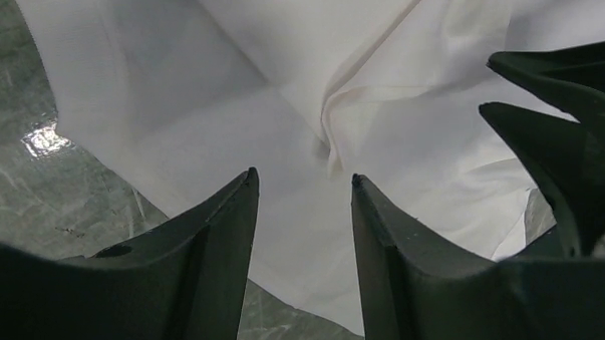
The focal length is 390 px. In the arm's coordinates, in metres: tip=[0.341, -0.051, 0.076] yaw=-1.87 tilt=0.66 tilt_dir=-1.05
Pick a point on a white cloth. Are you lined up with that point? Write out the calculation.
White cloth: pixel (302, 36)
Spot straight below the gripper: (249, 122)
Error right in the picture ~ 0.030 m
Error up in the picture ~ 0.043 m
Picture right, in the arm's axes = (cos(yaw), sin(yaw)) = (cos(-1.87), sin(-1.87)) = (-0.295, -0.956)
Picture up, in the arm's axes = (-sin(yaw), cos(yaw)) = (0.956, -0.295)
Move = error right * picture right + error up * picture up = 0.030 * (-0.295, -0.956) + 0.043 * (0.956, -0.295) = (0.032, -0.041) m
Target = tip + move = (0.341, -0.051) + (0.032, -0.041) = (0.373, -0.092) m
Distance to move = sqrt(0.032**2 + (-0.041)**2) = 0.052 m
Lined up (within 0.02 m)? 0.052 >= 0.02, so no
